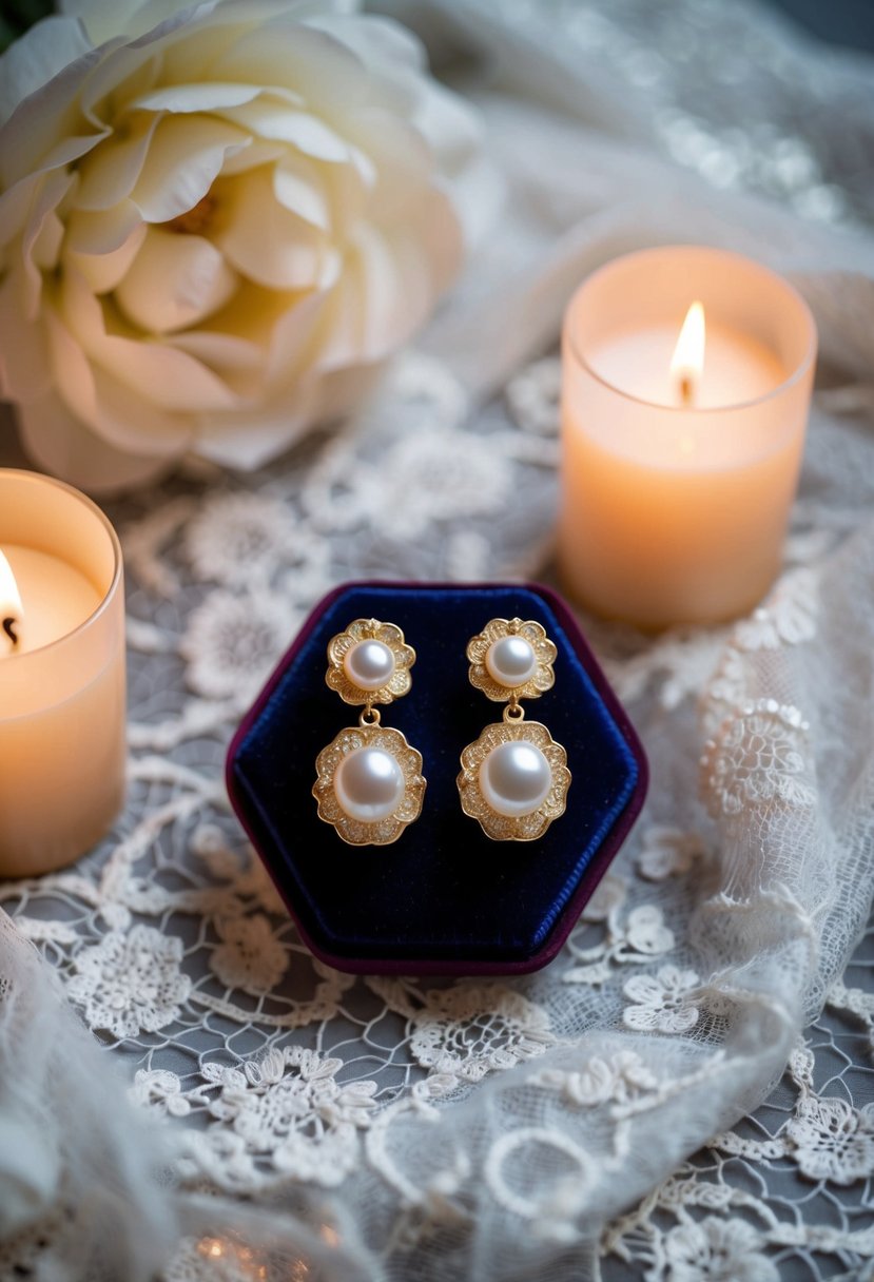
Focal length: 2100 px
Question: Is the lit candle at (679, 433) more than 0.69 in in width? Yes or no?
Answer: Yes.

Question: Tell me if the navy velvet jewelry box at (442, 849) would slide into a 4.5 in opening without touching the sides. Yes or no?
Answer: Yes.

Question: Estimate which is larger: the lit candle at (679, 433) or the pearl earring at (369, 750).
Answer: The lit candle.

